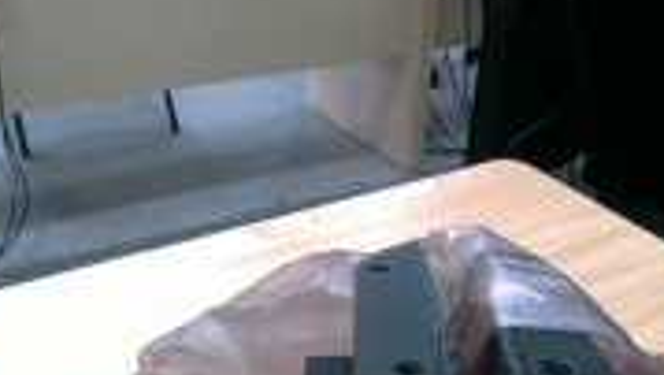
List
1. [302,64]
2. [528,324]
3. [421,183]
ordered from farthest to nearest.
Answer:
1. [302,64]
2. [421,183]
3. [528,324]

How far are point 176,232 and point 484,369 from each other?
6.068 feet

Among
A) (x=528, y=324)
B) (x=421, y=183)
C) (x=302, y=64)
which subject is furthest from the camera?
(x=302, y=64)

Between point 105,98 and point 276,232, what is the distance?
1.186m

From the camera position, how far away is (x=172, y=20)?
5.586ft

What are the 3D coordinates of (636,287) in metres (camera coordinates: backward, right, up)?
(-0.559, 0.217, -0.071)

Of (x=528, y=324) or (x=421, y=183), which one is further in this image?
(x=421, y=183)

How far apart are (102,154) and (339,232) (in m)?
1.769

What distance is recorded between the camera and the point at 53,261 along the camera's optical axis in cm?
177.6

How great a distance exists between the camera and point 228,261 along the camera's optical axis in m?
0.573

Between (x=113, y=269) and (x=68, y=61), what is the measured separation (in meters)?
1.167

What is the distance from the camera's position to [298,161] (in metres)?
2.262

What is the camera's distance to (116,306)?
52.1cm

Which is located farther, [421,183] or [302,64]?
[302,64]

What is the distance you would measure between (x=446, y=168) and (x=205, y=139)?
698 millimetres

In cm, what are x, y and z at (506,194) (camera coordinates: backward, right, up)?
(-67.7, 14.8, -0.7)

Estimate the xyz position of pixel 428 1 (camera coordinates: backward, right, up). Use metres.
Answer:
(-1.978, 0.235, 0.441)

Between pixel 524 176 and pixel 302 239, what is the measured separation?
22.7 centimetres

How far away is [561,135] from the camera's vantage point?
162.6 cm

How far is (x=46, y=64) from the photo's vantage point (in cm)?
160.9

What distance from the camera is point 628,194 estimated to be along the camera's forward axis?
4.823 feet

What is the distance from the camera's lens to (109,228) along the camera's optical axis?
1.912 m
